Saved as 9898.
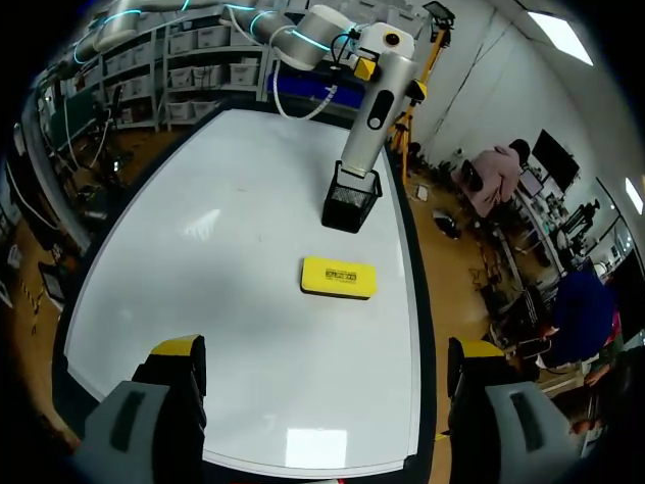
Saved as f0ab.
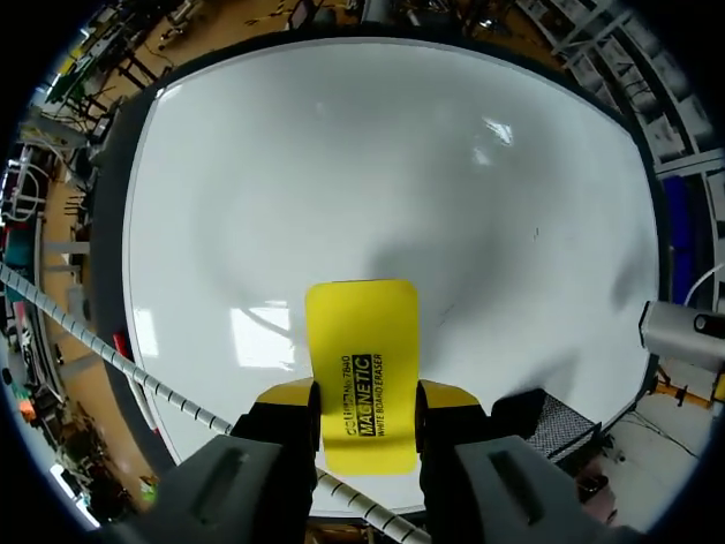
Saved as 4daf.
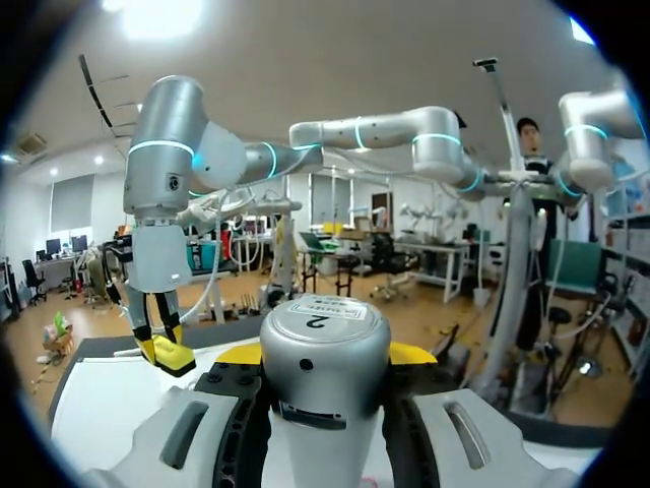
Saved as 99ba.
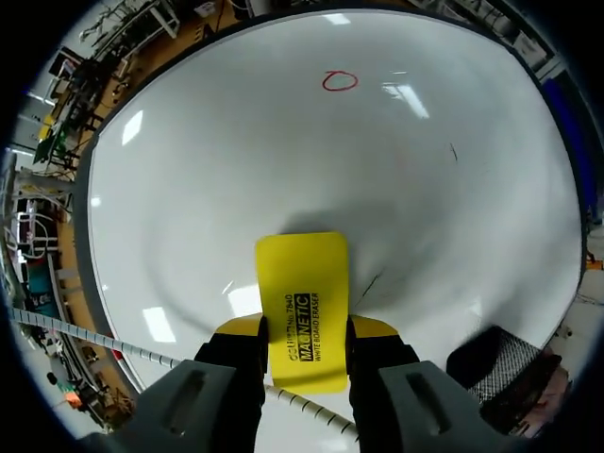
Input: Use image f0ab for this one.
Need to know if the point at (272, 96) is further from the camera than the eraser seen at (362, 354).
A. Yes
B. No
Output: A. Yes
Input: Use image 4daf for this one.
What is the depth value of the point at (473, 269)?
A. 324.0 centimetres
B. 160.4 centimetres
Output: A. 324.0 centimetres
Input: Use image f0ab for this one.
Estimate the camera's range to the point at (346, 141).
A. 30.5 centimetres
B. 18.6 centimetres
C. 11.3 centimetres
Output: B. 18.6 centimetres
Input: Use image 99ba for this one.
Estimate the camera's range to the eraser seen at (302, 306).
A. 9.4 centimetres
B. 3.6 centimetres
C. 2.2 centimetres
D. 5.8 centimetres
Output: A. 9.4 centimetres
